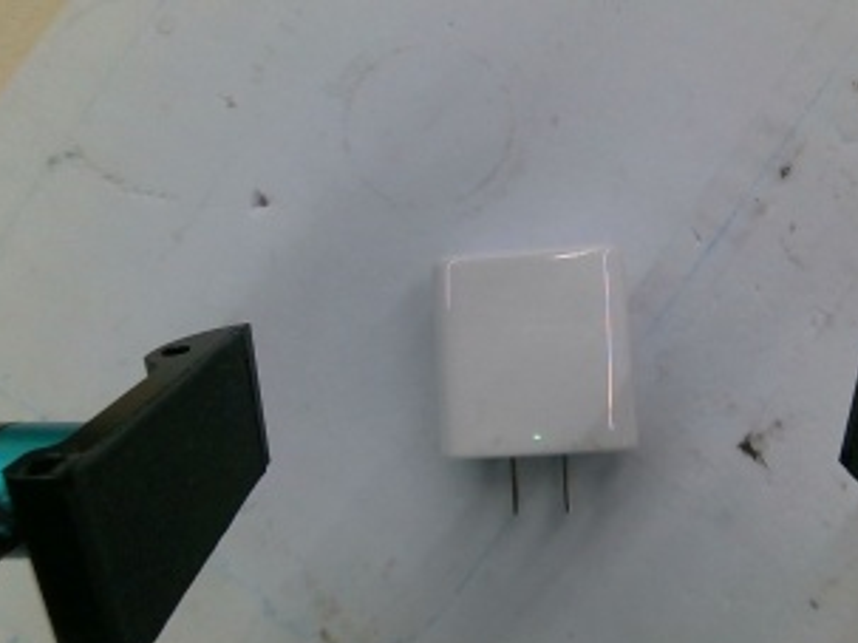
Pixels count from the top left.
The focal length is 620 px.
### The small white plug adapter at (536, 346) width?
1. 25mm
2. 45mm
2. 45mm

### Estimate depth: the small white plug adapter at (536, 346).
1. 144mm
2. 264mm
1. 144mm

